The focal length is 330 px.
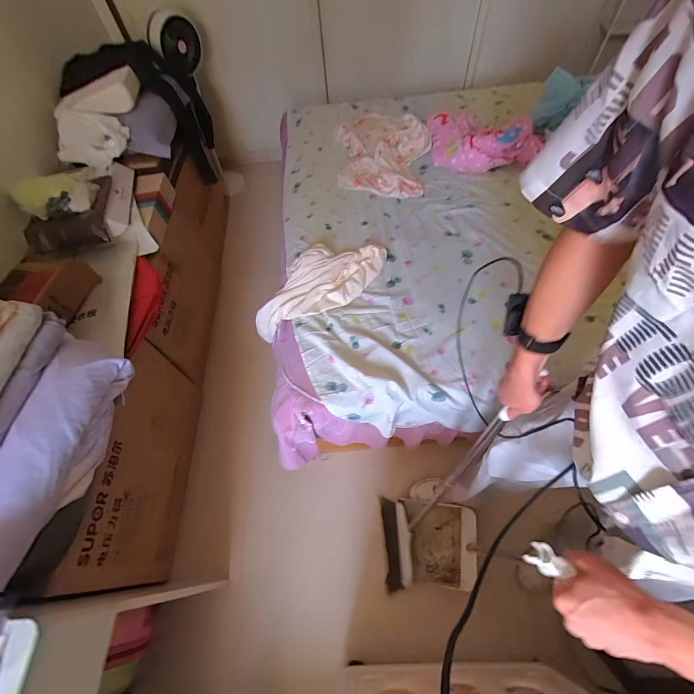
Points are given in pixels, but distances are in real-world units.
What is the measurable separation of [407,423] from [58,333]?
36.28 inches

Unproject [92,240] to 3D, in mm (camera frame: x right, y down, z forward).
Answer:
(-859, -360, 1122)

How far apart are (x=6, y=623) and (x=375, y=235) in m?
1.247

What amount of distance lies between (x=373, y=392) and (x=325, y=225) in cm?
71.9

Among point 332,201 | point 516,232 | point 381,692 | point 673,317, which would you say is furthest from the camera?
point 332,201

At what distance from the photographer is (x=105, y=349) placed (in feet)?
2.986

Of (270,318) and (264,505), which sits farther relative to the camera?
(264,505)

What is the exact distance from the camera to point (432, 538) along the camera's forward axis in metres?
1.079

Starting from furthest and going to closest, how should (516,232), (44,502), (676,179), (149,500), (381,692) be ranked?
(516,232) > (149,500) > (381,692) > (44,502) > (676,179)

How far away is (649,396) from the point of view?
0.291 metres

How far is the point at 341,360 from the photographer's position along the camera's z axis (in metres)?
0.928

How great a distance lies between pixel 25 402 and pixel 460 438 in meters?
1.198

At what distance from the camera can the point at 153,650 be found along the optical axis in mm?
1006

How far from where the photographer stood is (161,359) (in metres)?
1.184

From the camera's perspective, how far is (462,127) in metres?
1.428

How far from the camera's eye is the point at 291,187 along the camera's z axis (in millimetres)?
1436

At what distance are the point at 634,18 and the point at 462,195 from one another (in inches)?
63.72

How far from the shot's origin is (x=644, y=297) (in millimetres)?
269

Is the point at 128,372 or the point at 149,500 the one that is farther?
the point at 149,500

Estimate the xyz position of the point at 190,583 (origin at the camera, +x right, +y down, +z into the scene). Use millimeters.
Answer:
(-531, 800, 1123)

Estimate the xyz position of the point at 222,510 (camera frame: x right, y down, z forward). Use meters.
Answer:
(-0.509, 0.672, 1.363)

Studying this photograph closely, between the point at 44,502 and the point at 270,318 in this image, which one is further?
the point at 270,318

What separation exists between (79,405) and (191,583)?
2.533 ft
